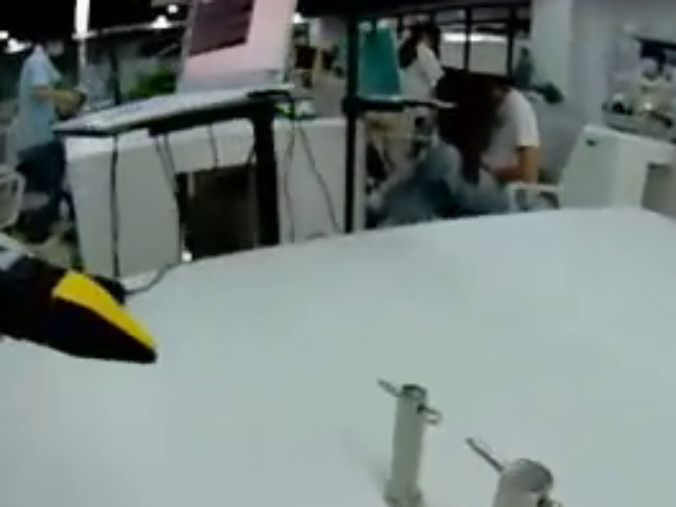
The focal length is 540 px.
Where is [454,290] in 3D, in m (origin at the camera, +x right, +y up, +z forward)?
(0.108, -0.033, 0.500)

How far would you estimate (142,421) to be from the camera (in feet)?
0.990

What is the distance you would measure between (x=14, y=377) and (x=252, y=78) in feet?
1.662

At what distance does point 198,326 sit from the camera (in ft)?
1.400

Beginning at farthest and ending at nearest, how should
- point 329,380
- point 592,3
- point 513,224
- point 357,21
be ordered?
point 592,3, point 357,21, point 513,224, point 329,380

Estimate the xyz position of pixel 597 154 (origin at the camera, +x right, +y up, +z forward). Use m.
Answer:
(1.574, 0.682, 3.075)

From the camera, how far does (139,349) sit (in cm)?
19.3

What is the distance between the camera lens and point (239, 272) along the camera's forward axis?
543mm

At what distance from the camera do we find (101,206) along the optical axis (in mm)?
1865

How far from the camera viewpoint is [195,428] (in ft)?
0.969

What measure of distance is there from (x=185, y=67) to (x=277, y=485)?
0.818 metres

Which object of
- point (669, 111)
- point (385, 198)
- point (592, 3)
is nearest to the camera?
point (385, 198)

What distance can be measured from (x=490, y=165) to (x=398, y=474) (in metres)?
1.934

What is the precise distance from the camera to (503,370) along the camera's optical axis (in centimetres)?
36.2

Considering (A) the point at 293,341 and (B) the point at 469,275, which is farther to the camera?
(B) the point at 469,275

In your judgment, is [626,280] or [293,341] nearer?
[293,341]

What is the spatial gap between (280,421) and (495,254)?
384 millimetres

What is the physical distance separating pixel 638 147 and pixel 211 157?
2680 millimetres

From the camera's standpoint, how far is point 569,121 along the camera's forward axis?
2.264 m

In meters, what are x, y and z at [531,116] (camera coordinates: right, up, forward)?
(0.742, 0.569, 2.014)

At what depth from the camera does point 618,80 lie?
4.764m

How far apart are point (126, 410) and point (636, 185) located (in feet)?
11.838

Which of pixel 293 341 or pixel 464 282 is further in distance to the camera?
pixel 464 282
